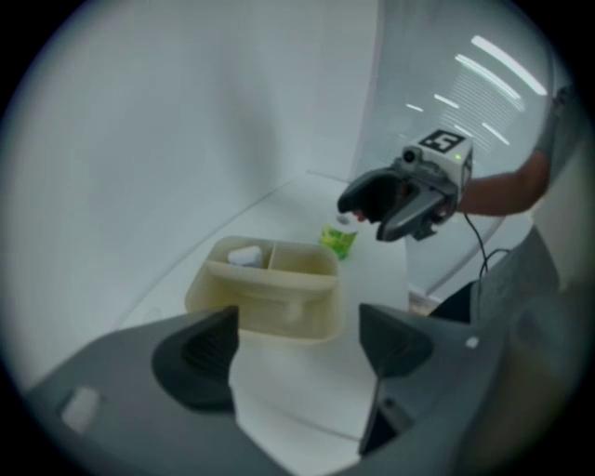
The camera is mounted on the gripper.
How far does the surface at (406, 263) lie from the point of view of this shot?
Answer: 38.1 centimeters
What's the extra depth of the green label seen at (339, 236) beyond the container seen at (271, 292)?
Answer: 6.9 centimeters
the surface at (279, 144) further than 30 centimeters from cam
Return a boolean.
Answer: true
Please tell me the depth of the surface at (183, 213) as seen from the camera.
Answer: 30.2 centimeters
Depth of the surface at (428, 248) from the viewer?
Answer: 79.2 centimeters
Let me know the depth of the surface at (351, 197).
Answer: 17.1 centimeters
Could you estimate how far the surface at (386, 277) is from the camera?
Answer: 34.4 centimeters
